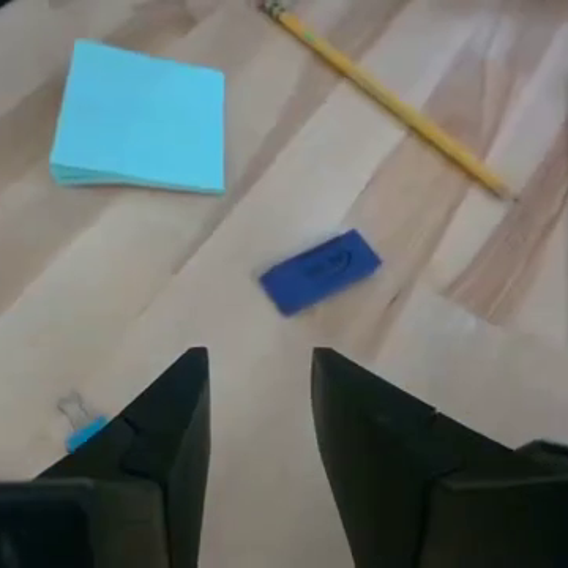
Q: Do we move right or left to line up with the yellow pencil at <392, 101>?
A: right
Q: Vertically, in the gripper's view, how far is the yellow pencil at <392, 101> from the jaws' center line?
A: 0.049 meters up
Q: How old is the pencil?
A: Can't tell from the photo.
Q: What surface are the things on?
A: They are on a light wooden surface with darker streaks of grain.
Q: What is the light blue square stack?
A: A pad of sticky notes.
